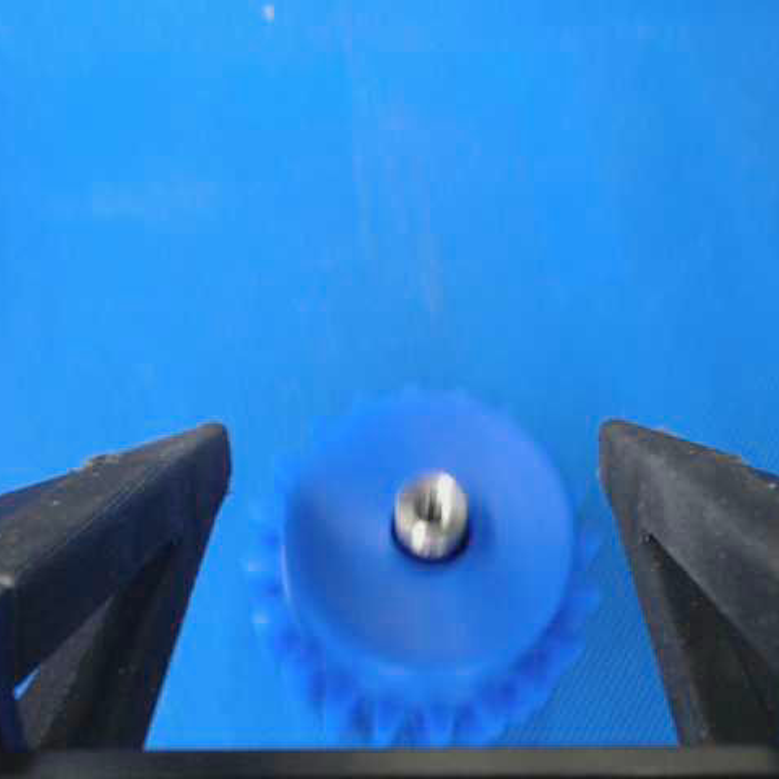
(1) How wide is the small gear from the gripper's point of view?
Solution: 2.3 inches.
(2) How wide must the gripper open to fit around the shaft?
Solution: 0.5 inches.
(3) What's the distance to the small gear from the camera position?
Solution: 6.8 inches.
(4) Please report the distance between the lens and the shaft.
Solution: 6.8 inches.
